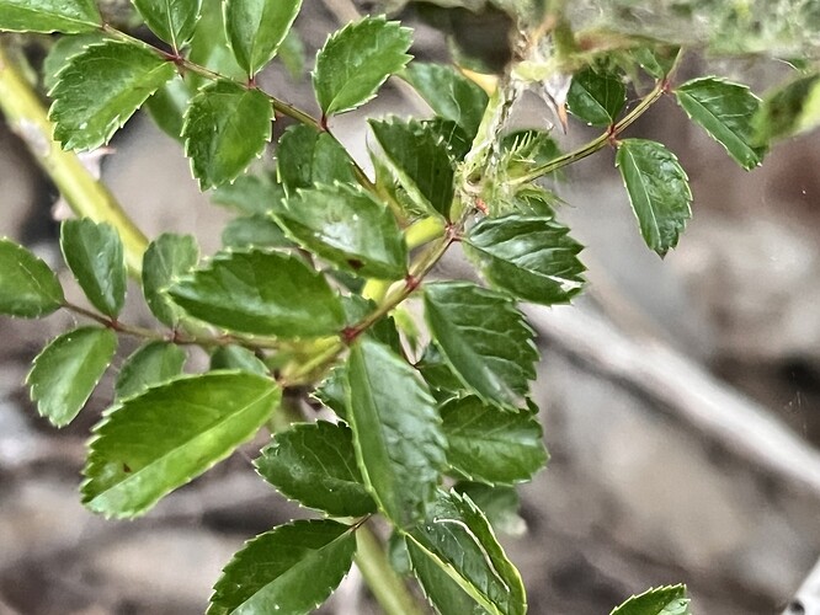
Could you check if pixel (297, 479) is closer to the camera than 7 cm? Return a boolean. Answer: false
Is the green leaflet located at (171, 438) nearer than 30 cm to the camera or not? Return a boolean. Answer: true
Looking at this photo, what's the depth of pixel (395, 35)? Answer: about 14.6 cm
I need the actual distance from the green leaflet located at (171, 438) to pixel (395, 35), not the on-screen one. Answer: about 5.6 cm
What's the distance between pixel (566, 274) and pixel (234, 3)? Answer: about 5.0 cm
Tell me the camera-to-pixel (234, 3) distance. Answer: about 14.2 cm
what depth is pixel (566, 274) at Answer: about 13.6 cm
